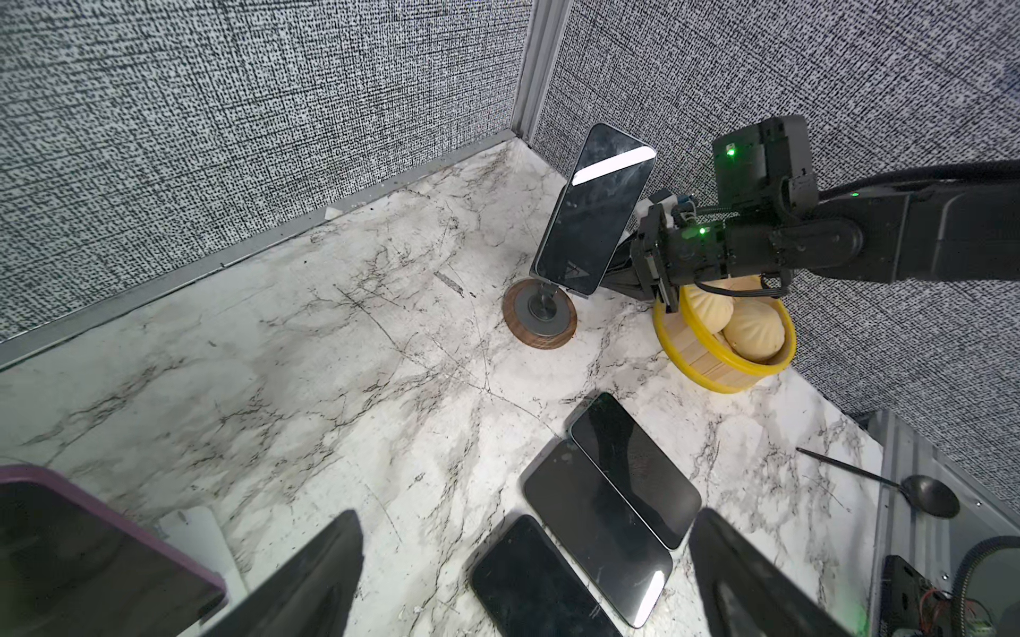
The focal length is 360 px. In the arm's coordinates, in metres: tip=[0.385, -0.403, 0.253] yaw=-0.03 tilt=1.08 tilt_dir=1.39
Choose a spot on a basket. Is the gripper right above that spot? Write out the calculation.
Basket: at (699, 352)
Spot straight below the gripper: (441, 567)
Gap right in the image: about 0.276 m
Gap up in the image: about 0.201 m
Image right, in the arm's axes = (cos(yaw), sin(yaw)) = (cos(-0.03), sin(-0.03)) = (1.000, -0.030)
Image up, in the arm's axes = (-sin(yaw), cos(yaw)) = (0.030, 1.000)
Move = gap right * image right + gap up * image up = 0.276 * (1.000, -0.030) + 0.201 * (0.030, 1.000) = (0.282, 0.193) m
Goal = tip + move = (0.385, -0.403) + (0.282, 0.193) = (0.667, -0.210) m
Distance to move = sqrt(0.282^2 + 0.193^2) = 0.342 m
Lined up (within 0.02 m)? 0.342 >= 0.02, so no
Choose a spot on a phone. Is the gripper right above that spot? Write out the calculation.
Phone: at (656, 489)
Spot straight below the gripper: (441, 567)
Gap right in the image: about 0.208 m
Gap up in the image: about 0.062 m
Image right, in the arm's axes = (cos(yaw), sin(yaw)) = (cos(-0.03), sin(-0.03)) = (1.000, -0.030)
Image up, in the arm's axes = (-sin(yaw), cos(yaw)) = (0.030, 1.000)
Move = gap right * image right + gap up * image up = 0.208 * (1.000, -0.030) + 0.062 * (0.030, 1.000) = (0.210, 0.056) m
Goal = tip + move = (0.385, -0.403) + (0.210, 0.056) = (0.595, -0.347) m
Distance to move = sqrt(0.210^2 + 0.056^2) = 0.217 m
Lined up (within 0.02 m)? 0.217 >= 0.02, so no
